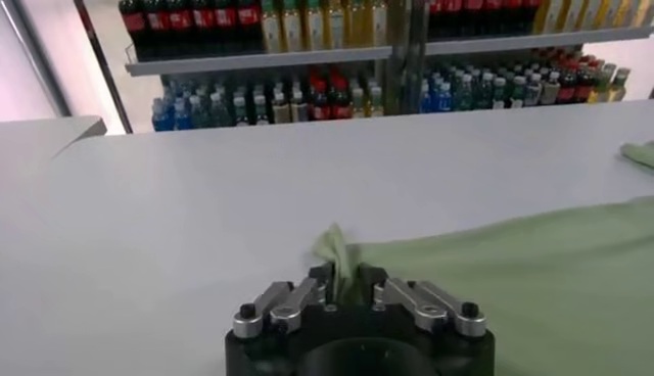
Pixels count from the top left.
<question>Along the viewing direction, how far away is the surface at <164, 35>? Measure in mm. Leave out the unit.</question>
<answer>1096</answer>
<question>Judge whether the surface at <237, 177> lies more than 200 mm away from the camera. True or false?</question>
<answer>True</answer>
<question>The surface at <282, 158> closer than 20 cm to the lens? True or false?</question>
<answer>False</answer>
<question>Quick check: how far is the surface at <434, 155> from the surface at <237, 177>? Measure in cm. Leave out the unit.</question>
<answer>21.4</answer>
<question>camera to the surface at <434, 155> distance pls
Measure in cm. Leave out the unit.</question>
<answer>37.3</answer>
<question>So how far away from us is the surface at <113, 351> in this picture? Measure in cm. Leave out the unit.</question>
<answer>19.7</answer>
